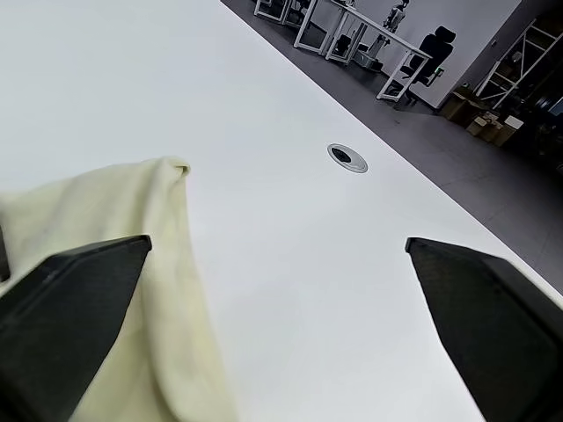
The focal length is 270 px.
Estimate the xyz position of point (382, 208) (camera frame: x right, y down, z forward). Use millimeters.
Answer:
(116, -20, 302)

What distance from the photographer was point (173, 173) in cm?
20.3

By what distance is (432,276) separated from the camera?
8.7 centimetres

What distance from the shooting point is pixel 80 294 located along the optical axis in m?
0.064

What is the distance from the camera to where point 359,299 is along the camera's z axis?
20.5 cm

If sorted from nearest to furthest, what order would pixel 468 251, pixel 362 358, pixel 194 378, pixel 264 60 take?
pixel 468 251 → pixel 194 378 → pixel 362 358 → pixel 264 60

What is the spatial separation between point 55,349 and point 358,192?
293 millimetres

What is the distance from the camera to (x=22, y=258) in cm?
13.1

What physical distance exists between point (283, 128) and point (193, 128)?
0.394 ft

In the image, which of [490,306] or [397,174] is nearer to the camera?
[490,306]

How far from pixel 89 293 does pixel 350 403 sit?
0.148 metres

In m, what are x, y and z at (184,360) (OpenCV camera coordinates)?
(-0.045, 0.063, 0.126)

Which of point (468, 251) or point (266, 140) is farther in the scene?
point (266, 140)

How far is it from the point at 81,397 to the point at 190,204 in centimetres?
14.6

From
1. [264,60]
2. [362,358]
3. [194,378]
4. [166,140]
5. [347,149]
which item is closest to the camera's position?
[194,378]

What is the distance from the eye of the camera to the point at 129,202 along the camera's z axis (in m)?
0.170

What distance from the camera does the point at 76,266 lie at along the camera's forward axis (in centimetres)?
6.2

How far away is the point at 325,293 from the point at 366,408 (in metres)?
0.072

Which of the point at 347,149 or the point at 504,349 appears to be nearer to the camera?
the point at 504,349

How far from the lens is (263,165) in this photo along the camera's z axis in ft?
0.907

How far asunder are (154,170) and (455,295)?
193 mm

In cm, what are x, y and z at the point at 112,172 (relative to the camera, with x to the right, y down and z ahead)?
(-11.3, -3.6, 18.0)

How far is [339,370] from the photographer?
16.3cm
